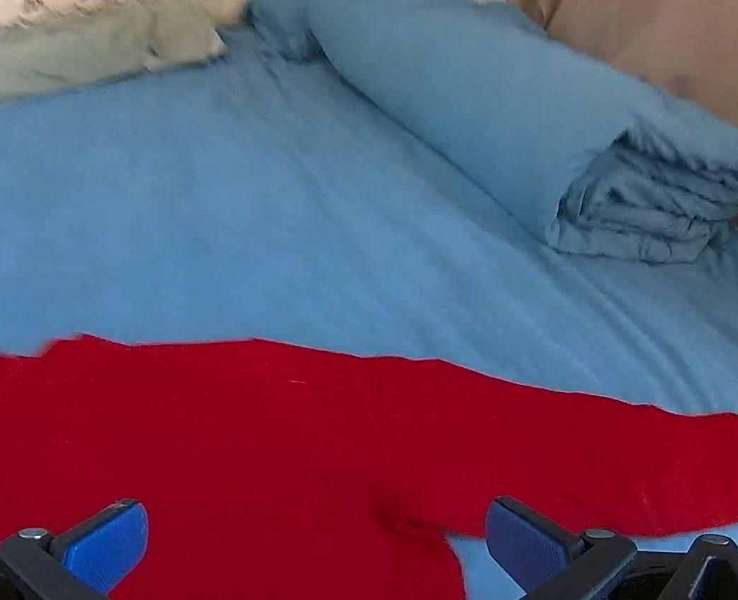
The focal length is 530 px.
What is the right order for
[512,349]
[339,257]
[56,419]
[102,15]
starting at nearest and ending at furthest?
[56,419], [512,349], [339,257], [102,15]

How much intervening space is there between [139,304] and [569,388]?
374 millimetres

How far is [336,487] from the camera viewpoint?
12.30 inches

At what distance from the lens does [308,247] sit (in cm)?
51.8

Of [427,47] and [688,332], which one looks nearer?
[688,332]

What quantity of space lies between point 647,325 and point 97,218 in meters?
0.604

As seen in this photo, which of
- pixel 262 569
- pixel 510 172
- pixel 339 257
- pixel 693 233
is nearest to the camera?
pixel 262 569

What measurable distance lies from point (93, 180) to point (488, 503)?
585 millimetres

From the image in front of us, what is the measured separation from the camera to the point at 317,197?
59.7 centimetres

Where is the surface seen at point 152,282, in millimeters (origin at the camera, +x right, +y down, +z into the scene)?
(-194, -20, 449)

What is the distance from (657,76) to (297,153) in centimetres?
71.0

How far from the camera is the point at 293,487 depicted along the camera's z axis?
308mm

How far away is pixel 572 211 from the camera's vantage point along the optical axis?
56.9 centimetres

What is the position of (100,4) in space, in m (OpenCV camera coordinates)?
(-0.697, -0.850, 1.150)

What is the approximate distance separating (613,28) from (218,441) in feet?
3.538

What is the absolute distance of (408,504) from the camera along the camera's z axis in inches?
12.17

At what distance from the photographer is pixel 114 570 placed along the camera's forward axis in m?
0.102

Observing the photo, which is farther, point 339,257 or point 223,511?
point 339,257

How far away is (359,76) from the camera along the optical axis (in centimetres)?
86.8

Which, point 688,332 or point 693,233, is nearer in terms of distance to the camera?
point 688,332

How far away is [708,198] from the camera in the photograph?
2.157 ft

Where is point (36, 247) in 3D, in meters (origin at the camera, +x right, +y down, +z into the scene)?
(-0.344, -0.068, 0.474)

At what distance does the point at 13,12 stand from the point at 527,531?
1623 millimetres
